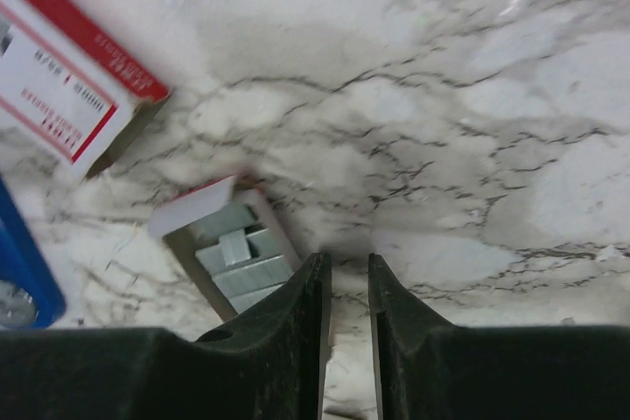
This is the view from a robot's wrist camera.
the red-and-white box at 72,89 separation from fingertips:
4.1 inches
